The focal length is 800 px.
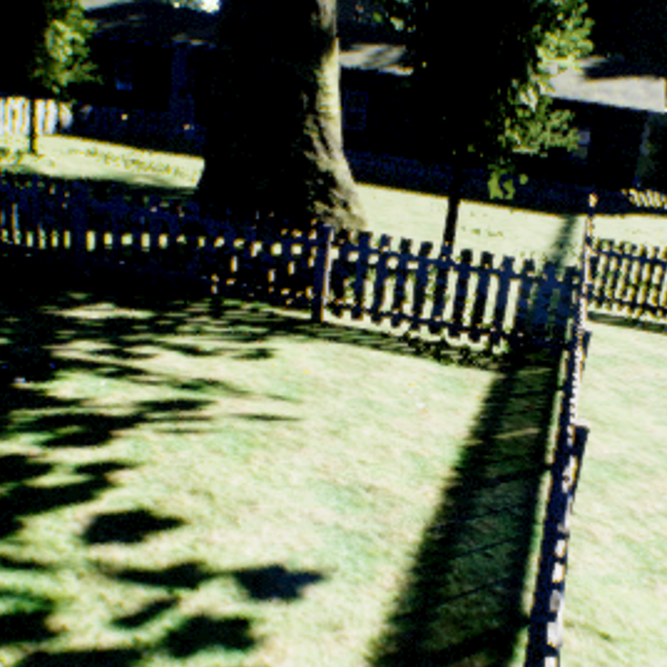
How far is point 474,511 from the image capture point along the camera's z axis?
6.01 meters

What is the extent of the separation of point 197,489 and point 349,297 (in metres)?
6.98

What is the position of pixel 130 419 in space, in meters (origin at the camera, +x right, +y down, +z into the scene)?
(-1.71, 0.78, 7.23)

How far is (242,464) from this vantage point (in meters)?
6.52

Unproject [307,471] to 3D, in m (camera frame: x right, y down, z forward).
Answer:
(-0.18, 1.14, 6.48)

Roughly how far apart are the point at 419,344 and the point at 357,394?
2.36 m

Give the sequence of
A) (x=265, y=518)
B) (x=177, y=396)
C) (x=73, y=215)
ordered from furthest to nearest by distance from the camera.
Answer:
(x=73, y=215) → (x=177, y=396) → (x=265, y=518)

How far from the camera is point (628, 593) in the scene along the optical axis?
5.00 metres

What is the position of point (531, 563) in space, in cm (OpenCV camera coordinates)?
(138, 162, 530)

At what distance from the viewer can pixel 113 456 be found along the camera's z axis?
6.47m

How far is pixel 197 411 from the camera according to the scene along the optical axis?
7.53 m

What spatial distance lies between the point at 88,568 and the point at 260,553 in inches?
40.0

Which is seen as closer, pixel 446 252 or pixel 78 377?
pixel 78 377

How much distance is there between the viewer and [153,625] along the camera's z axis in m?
4.44

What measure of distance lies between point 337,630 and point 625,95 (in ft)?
108

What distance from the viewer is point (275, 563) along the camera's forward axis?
5115mm

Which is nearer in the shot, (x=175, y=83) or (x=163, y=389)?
(x=163, y=389)

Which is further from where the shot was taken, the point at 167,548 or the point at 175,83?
the point at 175,83

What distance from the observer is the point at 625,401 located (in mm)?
8992

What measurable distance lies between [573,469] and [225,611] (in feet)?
7.08

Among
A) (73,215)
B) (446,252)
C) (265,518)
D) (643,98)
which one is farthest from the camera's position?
(643,98)

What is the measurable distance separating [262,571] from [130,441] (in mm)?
2193

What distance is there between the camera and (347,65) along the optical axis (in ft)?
115
